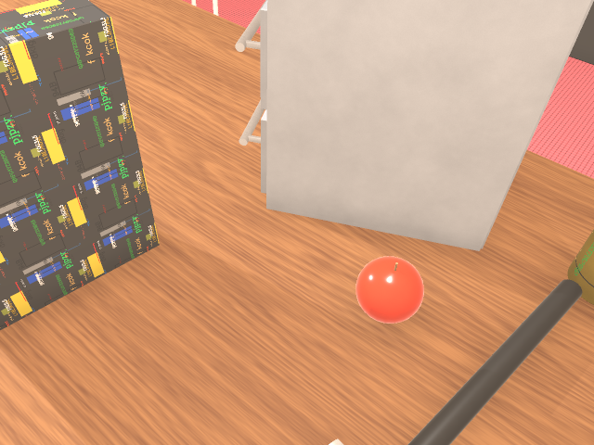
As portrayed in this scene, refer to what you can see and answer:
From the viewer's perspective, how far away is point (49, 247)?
20.22 inches

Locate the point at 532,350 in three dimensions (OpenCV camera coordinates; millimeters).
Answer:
(236, 129, 527)

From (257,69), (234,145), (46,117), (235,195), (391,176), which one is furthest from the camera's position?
(257,69)

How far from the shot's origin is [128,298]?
22.29 inches

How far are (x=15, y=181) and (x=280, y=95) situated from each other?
0.264 meters

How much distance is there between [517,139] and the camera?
0.522 metres

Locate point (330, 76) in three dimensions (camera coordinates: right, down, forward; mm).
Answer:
(34, -145, 521)

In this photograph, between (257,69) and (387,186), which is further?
(257,69)

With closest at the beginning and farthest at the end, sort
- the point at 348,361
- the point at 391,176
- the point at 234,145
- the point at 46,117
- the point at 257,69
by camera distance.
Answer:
1. the point at 46,117
2. the point at 348,361
3. the point at 391,176
4. the point at 234,145
5. the point at 257,69

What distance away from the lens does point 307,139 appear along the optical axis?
582 mm

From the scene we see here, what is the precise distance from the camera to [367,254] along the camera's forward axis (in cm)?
62.6

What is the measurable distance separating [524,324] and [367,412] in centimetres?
19.1

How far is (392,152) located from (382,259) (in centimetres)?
11.7

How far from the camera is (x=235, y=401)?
19.32 inches

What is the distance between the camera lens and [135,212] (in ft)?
1.855

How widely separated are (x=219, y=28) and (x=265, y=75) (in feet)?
1.722

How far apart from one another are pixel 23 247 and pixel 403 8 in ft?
1.344

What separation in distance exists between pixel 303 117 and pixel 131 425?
0.346m

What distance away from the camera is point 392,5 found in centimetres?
45.9

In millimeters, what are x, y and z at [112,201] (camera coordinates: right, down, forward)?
(-187, -21, 535)

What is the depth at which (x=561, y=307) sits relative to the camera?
555mm

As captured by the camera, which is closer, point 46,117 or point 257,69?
point 46,117
